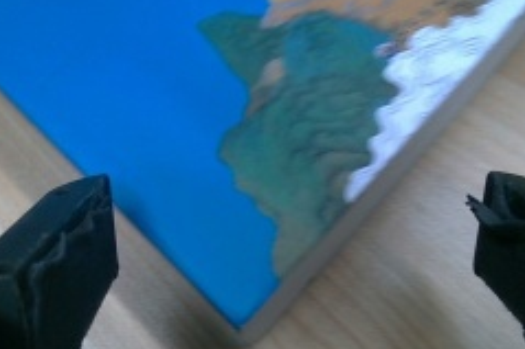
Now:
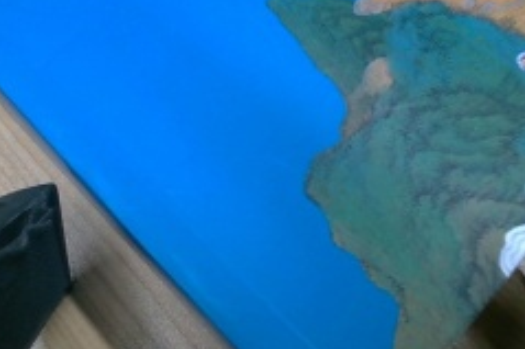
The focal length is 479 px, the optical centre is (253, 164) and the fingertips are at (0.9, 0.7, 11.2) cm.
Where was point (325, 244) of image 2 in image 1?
[229, 190]
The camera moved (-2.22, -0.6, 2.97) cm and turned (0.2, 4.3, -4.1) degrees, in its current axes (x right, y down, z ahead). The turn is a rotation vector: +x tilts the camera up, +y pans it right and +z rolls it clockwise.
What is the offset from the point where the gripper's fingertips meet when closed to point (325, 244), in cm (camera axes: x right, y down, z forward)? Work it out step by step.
In image 1: (229, 190)
Lens distortion: small
Without the rotation = (229, 190) rotated by (-0.2, -4.3, 4.1) degrees = (191, 189)
Parallax in x = 191 − 325 = -134 px
Pixels from centre = 191 − 253 = -62 px
Depth = (focal length × move right − pixels from centre × move ahead) / parallax = (479 × (-2.22) − (-62) × 2.97) / (-134) = (-1063.38 − (-184.14)) / (-134) = -879.24 / (-134) = 6.6 cm
Right of the camera = (x − centre x) × depth / focal length = (325 − 253) × 6.6 / 479 = 1.0 cm
Down from the camera = (y − centre y) × depth / focal length = (244 − 164) × 6.6 / 479 = 1.1 cm
Offset = (right, down, depth) − fingertips = (1.0, 1.1, 6.6) − (0.9, 0.7, 11.2) = (0.1, 0.4, -4.6) cm
Between the fingers? maybe
